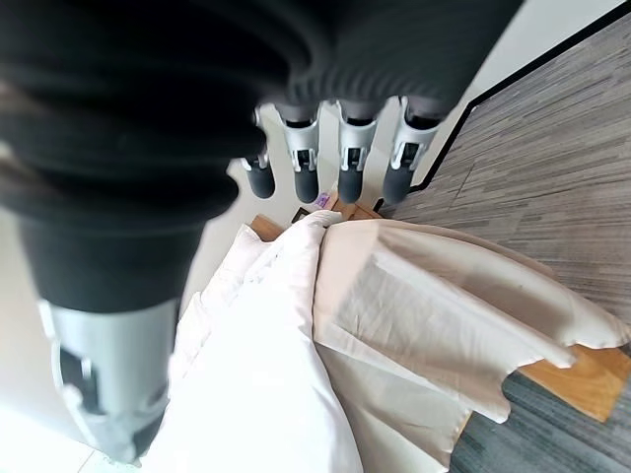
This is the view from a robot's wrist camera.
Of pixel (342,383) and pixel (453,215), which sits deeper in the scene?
Pixel (453,215)

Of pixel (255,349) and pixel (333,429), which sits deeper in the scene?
Pixel (255,349)

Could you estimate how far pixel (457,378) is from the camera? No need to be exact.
19 inches

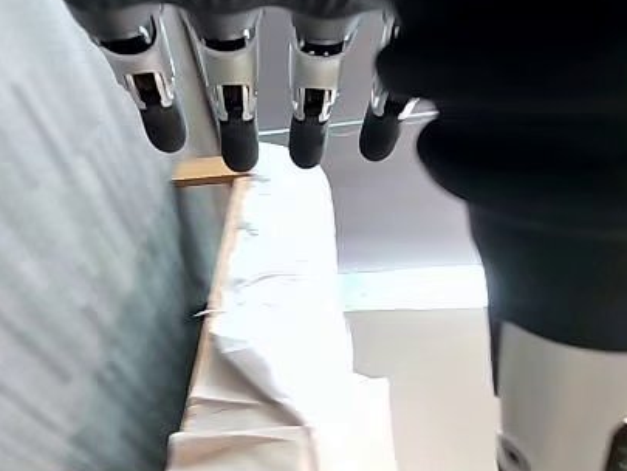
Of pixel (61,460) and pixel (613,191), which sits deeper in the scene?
Pixel (61,460)

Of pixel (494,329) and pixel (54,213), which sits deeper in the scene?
Pixel (54,213)

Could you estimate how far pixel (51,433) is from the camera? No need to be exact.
41 inches

